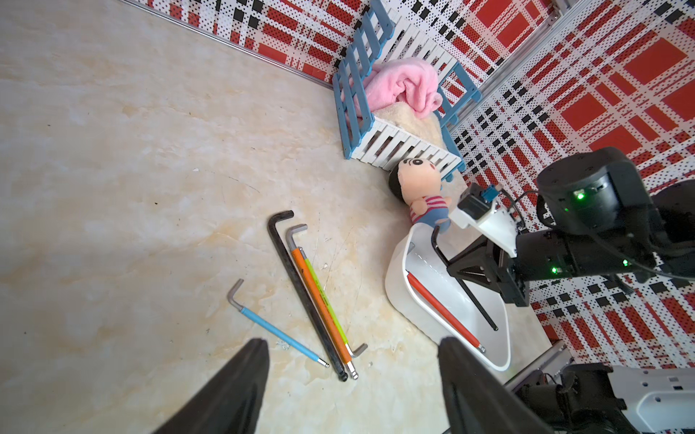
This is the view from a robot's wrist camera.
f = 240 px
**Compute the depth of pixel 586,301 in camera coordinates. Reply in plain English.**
Around 25.4 inches.

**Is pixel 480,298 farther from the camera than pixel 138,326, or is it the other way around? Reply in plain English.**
Pixel 480,298, by depth.

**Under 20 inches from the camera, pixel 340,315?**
Yes

